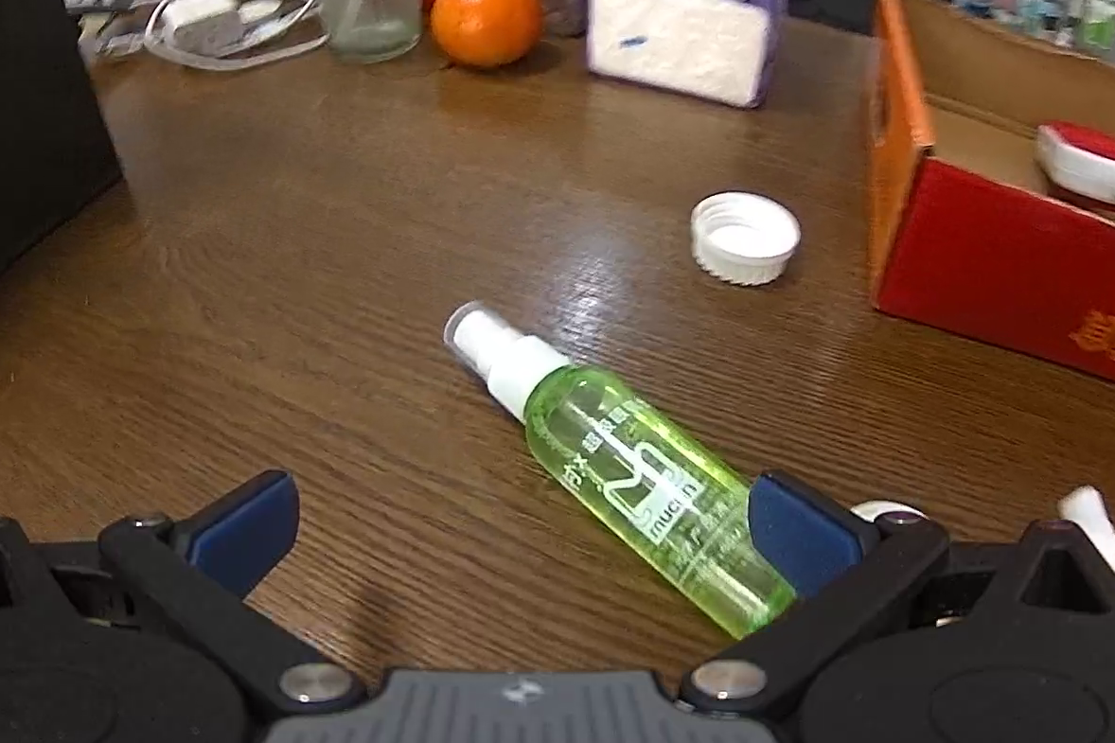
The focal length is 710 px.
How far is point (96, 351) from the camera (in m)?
0.237
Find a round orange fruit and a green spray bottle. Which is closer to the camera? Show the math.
Round orange fruit: at (484, 18), depth ≈ 37.4 cm
Green spray bottle: at (647, 480), depth ≈ 16.7 cm
Depths: 16.7 < 37.4
Answer: green spray bottle
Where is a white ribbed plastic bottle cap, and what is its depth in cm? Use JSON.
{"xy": [747, 237], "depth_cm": 26.3}
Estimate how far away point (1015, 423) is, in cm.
20.9
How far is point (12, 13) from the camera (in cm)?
23.6
